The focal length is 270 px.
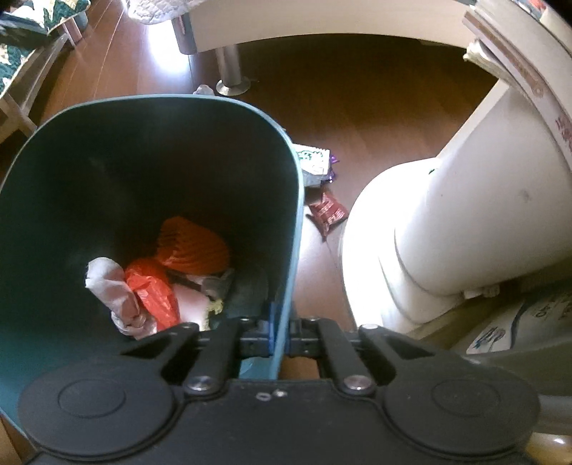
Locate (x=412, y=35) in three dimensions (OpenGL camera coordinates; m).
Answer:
(0.262, 0.429, -0.362)

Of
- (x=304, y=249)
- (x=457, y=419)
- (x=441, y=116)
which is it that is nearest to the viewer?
(x=457, y=419)

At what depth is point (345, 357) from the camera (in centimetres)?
6.9

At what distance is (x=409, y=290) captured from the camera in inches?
14.05

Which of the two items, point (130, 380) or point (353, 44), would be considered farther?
point (353, 44)

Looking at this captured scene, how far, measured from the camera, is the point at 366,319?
349 millimetres

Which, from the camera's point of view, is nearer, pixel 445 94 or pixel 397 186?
pixel 397 186

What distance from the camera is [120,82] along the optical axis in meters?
0.518

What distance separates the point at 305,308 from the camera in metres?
0.362

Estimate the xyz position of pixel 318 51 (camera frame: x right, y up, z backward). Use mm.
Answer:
(89, 501, -543)

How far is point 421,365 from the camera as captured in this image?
0.195 feet

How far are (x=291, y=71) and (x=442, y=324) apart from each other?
22.98 inches

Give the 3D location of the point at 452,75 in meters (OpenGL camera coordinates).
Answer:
(0.524, 0.527, -0.566)

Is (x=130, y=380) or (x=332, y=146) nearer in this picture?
(x=130, y=380)

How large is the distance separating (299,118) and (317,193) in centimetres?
17.1

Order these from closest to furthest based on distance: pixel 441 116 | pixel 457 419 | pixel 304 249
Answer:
pixel 457 419, pixel 304 249, pixel 441 116

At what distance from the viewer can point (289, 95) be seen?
487 mm

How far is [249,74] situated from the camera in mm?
499

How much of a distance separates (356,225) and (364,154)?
15.1cm

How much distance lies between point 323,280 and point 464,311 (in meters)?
0.212

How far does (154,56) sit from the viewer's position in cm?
54.8

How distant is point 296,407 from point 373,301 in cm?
33.7

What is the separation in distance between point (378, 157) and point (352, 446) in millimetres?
485
